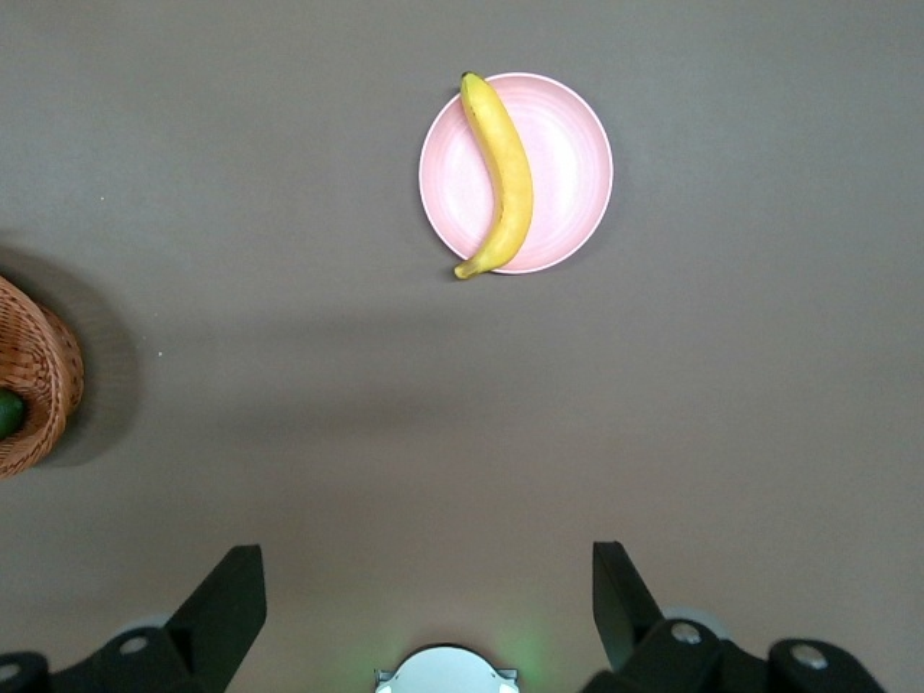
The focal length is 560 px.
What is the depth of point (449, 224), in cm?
58.7
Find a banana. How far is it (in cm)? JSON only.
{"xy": [485, 114], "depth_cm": 53.3}
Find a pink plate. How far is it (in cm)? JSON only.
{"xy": [563, 136], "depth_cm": 57.2}
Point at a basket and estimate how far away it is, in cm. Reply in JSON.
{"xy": [39, 352], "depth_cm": 61.6}
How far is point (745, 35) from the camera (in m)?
0.56
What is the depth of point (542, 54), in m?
0.56
